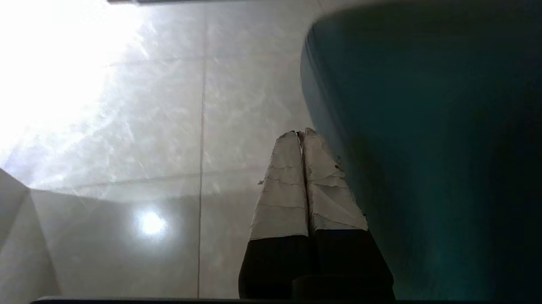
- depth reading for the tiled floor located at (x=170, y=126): 98.5 cm.
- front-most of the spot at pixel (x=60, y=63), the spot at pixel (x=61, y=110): The spot at pixel (x=61, y=110).
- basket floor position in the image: Basket floor not found.
